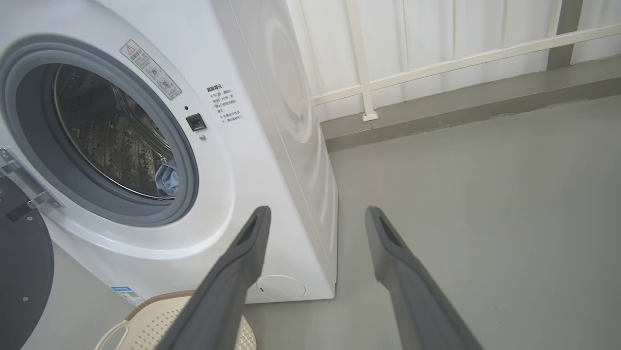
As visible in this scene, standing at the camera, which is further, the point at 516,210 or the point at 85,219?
the point at 516,210

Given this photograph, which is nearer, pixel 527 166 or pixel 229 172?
pixel 229 172

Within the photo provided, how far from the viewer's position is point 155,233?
46.3 cm

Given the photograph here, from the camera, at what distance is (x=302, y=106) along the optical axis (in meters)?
0.493

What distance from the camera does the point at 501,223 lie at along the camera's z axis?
0.543 metres

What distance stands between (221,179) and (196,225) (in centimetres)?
13.4

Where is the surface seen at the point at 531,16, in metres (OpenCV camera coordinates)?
(0.825, -0.586, 0.835)

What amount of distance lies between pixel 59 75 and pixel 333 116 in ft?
2.961

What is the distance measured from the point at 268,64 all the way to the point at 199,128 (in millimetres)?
133

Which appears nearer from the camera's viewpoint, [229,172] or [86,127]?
[229,172]

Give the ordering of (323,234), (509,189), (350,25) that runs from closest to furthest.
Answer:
1. (323,234)
2. (509,189)
3. (350,25)

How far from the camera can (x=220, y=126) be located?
30.2 centimetres

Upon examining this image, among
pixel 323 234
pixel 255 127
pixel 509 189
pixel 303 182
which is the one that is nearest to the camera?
pixel 255 127

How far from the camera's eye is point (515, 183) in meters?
0.629

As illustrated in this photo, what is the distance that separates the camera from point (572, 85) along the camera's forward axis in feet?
2.744

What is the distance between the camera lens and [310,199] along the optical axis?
0.450 m

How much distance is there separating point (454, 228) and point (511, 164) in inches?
12.76

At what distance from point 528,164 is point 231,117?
825 millimetres

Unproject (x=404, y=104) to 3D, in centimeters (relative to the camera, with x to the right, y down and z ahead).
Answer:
(43.5, -31.8, 109.1)

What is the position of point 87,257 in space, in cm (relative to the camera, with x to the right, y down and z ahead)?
(-49.6, 18.7, 51.1)

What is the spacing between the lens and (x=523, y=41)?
88.1cm

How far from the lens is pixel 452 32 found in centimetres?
89.1

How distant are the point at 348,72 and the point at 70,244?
1012 millimetres
